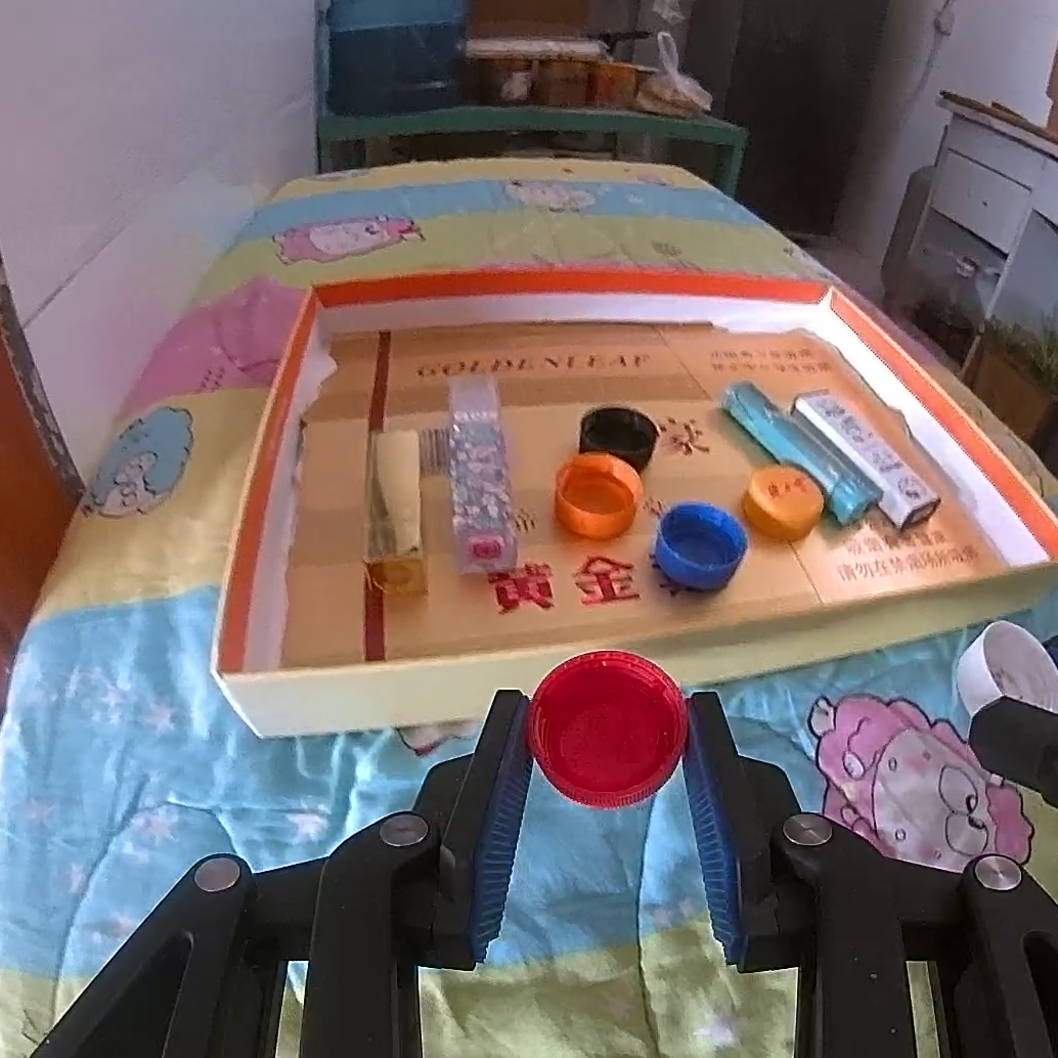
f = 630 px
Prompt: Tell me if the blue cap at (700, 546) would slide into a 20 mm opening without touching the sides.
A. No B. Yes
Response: A

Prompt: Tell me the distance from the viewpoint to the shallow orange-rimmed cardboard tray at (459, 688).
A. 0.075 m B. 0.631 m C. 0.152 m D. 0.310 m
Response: C

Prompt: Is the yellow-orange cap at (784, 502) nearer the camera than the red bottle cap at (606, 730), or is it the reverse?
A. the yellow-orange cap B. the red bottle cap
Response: B

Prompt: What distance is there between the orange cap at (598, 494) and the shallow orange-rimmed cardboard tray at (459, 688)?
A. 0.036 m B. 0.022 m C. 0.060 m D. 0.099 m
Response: D

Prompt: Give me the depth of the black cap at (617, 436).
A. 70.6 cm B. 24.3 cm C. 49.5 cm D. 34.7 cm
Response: B

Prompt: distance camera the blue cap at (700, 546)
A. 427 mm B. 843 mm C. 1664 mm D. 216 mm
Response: D

